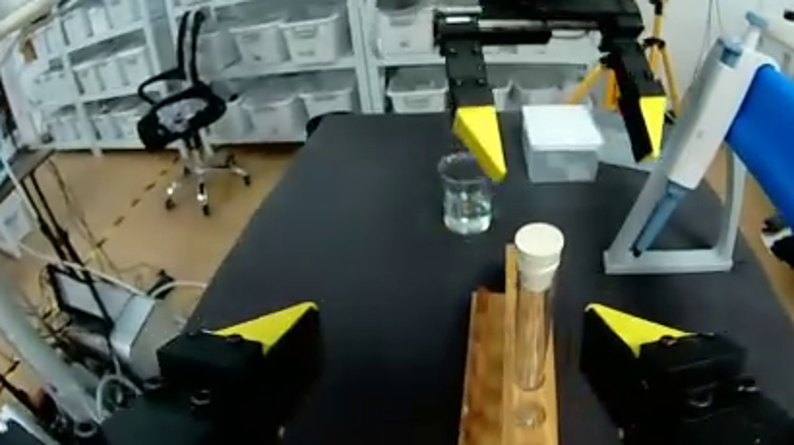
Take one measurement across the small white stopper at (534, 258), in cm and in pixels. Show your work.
Physical size: about 3.1 cm
Edges: (528, 289), (543, 223)
Apparent size = sqrt((543 - 528)^2 + (289 - 223)^2) = 68 px
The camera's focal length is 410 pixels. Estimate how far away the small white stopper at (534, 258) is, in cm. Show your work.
Distance = focal length * physical size / apparent size = 410 * 3.1 / 68 = 18.7 cm
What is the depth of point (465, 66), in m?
0.22
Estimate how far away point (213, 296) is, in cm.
41.3
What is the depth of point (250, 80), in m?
2.35
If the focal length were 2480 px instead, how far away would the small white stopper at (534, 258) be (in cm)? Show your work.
Distance = focal length * physical size / apparent size = 2480 * 3.1 / 68 = 113.1 cm
